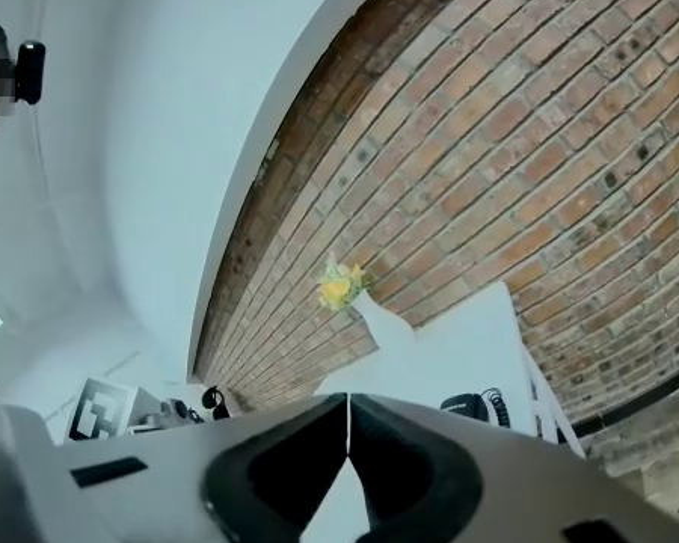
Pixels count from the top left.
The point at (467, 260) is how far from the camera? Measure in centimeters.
It's roughly 47.6 centimeters from the lens.

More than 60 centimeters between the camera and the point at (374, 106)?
nope

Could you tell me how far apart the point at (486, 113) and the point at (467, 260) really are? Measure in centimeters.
~31.2 centimeters

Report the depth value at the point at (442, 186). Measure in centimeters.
It's 44.3 centimeters away.

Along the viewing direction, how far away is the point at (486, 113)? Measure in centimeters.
34.1 centimeters, roughly.

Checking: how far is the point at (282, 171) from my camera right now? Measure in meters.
Maybe 0.626 meters.

